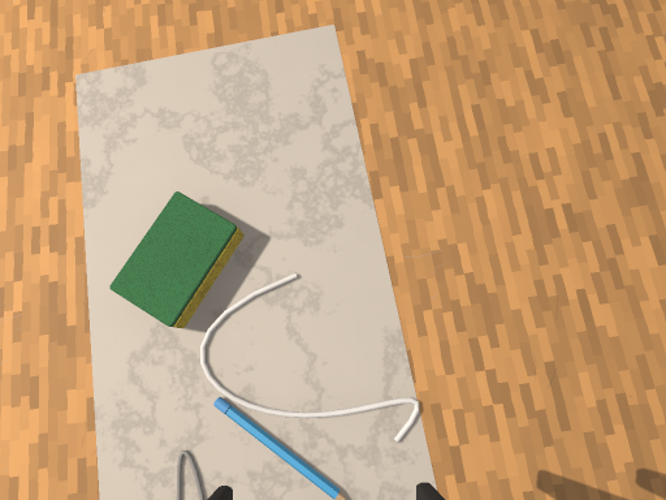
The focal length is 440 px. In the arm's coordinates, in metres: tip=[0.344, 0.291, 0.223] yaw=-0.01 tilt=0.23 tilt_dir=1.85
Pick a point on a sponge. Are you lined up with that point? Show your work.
Sponge: at (177, 261)
Spot straight below the gripper: (341, 419)
Offset right in the picture ≈ -0.130 m
Offset up in the picture ≈ 0.128 m
Picture right, in the arm's axes = (cos(yaw), sin(yaw)) = (cos(-0.01), sin(-0.01)) = (1.000, -0.010)
Picture up, in the arm's axes = (-sin(yaw), cos(yaw)) = (0.010, 1.000)
Move = offset right · picture right + offset up · picture up = -0.130 · (1.000, -0.010) + 0.128 · (0.010, 1.000) = (-0.129, 0.129) m
Goal = tip + move = (0.344, 0.291) + (-0.129, 0.129) = (0.215, 0.420) m
Distance to move = √((-0.129)² + 0.129²) = 0.182 m
Lined up (within 0.02 m)? 0.182 ≥ 0.02, so no
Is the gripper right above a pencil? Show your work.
Pencil: at (279, 449)
Spot straight below the gripper: (341, 419)
Offset right in the picture ≈ -0.048 m
Offset up in the picture ≈ -0.020 m
Picture right, in the arm's axes = (cos(yaw), sin(yaw)) = (cos(-0.01), sin(-0.01)) = (1.000, -0.010)
Picture up, in the arm's axes = (-sin(yaw), cos(yaw)) = (0.010, 1.000)
Move = offset right · picture right + offset up · picture up = -0.048 · (1.000, -0.010) + (-0.020) · (0.010, 1.000) = (-0.048, -0.020) m
Goal = tip + move = (0.344, 0.291) + (-0.048, -0.020) = (0.296, 0.271) m
Distance to move = √((-0.048)² + (-0.020)²) = 0.052 m
Lined up (within 0.02 m)? 0.052 ≥ 0.02, so no
